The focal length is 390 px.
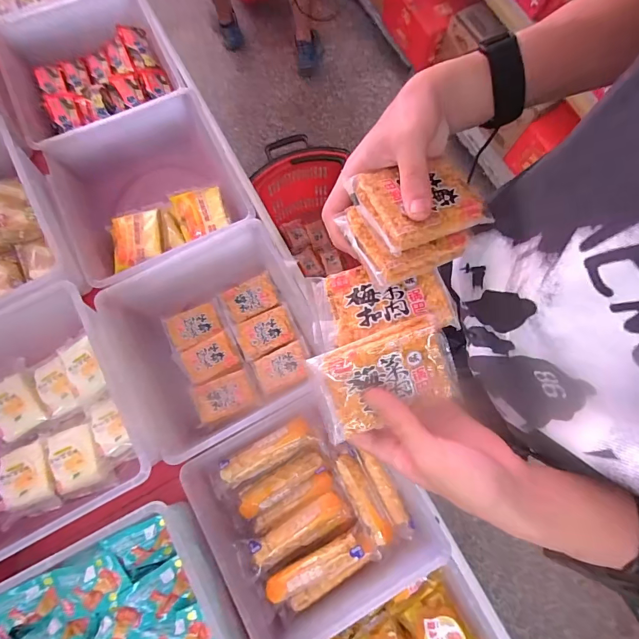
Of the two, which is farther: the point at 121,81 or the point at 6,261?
the point at 121,81

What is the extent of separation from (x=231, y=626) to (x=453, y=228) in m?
0.551

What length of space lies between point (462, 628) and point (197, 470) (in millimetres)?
454

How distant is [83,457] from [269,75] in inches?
70.91

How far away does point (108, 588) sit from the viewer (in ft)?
1.656

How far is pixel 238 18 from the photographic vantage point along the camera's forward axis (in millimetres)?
1745

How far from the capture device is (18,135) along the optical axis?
0.669m

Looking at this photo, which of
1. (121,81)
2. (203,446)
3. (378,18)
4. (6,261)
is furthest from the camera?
(378,18)

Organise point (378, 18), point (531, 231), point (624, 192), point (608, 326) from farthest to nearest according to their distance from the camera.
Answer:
point (378, 18)
point (531, 231)
point (608, 326)
point (624, 192)

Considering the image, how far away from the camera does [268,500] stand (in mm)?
625

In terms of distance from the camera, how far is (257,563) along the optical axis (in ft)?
1.892

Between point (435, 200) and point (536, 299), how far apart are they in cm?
10.6

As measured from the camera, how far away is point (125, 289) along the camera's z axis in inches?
25.41

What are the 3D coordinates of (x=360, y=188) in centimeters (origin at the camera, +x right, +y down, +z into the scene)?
(3.2, -10.1, 30.2)

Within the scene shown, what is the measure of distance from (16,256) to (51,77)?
446 millimetres

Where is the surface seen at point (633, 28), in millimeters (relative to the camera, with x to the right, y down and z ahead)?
(247, -229, 307)

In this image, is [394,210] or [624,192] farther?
[394,210]

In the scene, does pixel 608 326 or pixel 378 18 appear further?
pixel 378 18

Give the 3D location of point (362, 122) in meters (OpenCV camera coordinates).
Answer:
(0.199, -0.904, 1.791)

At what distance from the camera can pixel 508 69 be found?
1.078 feet

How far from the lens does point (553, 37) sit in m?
0.315

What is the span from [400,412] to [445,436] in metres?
0.060

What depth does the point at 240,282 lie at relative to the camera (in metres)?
0.779
